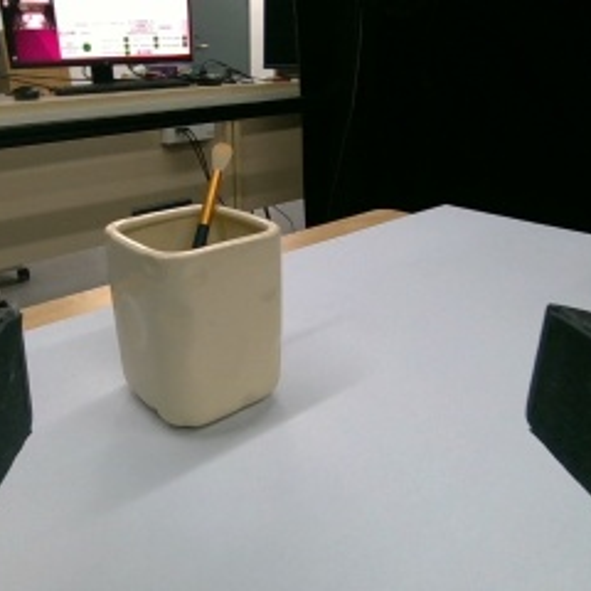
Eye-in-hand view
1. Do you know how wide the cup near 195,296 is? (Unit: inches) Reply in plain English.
The estimated width of the cup near 195,296 is 3.6 inches.
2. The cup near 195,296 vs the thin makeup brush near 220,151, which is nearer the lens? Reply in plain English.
Between the cup near 195,296 and the thin makeup brush near 220,151, the one that comes first in depth is the cup.
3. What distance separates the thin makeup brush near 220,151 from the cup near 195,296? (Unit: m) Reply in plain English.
The distance from the thin makeup brush near 220,151 to the cup near 195,296 is 0.109 metres.
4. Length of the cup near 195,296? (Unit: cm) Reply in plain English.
The maximum extent of the cup near 195,296 is roughly 13.4 centimetres.
